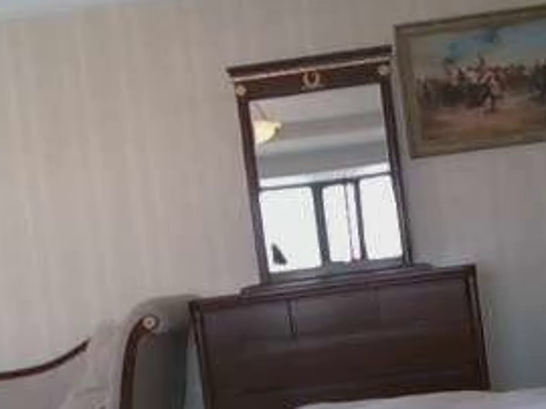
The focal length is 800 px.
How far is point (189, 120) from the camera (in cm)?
367.7
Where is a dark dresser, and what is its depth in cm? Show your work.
Location: (385, 333)
Opposite edges: (201, 368), (479, 326)
Size in the image = sqrt((479 - 201)**2 + (368 - 326)**2) = 281 px
True size ~ 113.0 cm
Depth = focal length * true size / size in the image = 800 * 113.0 / 281 = 321.7 cm
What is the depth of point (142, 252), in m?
3.70
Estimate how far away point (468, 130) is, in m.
3.64
